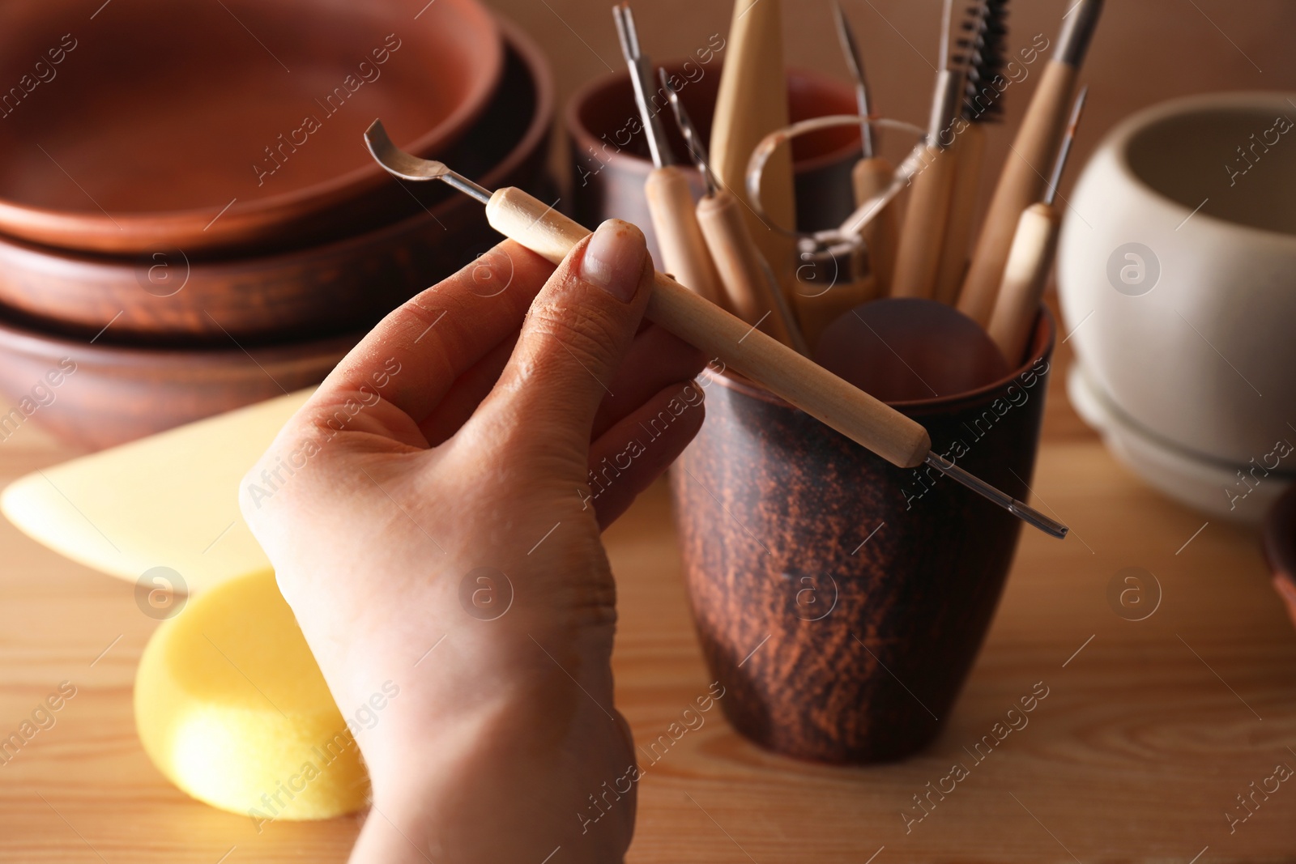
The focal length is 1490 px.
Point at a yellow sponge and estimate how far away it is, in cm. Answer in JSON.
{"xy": [246, 708], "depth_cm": 36.8}
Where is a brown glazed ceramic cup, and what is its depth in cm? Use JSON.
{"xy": [850, 563], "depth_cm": 35.0}
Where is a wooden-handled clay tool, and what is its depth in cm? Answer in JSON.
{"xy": [717, 333], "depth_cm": 31.8}
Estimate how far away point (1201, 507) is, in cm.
46.0
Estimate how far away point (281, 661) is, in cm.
37.9
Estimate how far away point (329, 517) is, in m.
0.301
